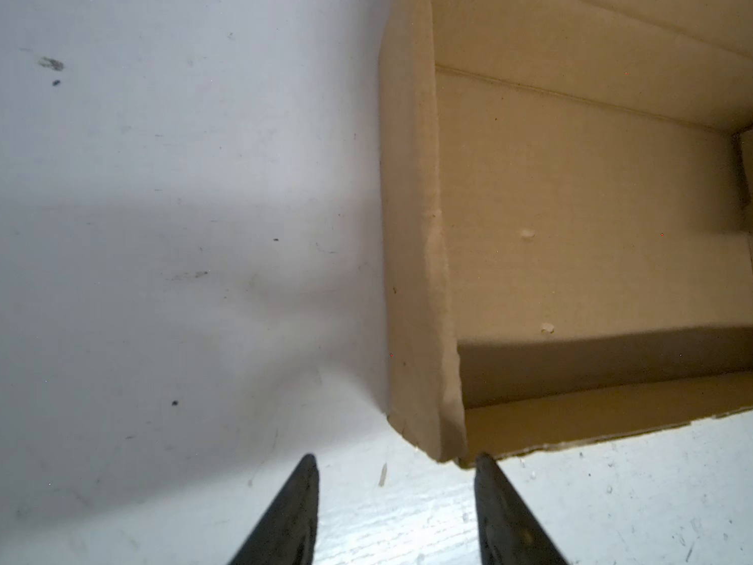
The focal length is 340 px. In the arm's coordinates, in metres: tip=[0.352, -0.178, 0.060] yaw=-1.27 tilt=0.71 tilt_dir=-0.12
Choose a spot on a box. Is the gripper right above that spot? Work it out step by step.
Box: pixel (590, 247)
Where the gripper would land: (351, 428)
Gap right in the picture ≈ 0.136 m
Gap up in the picture ≈ 0.081 m
Picture right, in the arm's axes = (cos(yaw), sin(yaw)) = (cos(-1.27), sin(-1.27)) = (0.296, -0.955)
Picture up, in the arm's axes = (-sin(yaw), cos(yaw)) = (0.955, 0.296)
Move = gap right × picture right + gap up × picture up = 0.136 × (0.296, -0.955) + 0.081 × (0.955, 0.296) = (0.118, -0.106) m
Goal = tip + move = (0.352, -0.178) + (0.118, -0.106) = (0.470, -0.284) m
Distance to move = √(0.118² + (-0.106)²) = 0.159 m
Lined up (within 0.02 m)? 0.159 ≥ 0.02, so no
